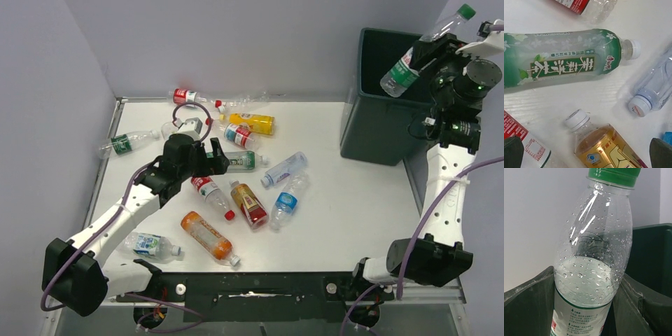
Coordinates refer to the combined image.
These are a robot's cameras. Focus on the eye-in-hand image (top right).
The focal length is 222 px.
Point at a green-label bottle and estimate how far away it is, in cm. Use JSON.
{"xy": [551, 58], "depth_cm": 26.4}
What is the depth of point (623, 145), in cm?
29.5
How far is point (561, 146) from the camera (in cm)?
32.4
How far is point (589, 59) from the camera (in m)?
0.286
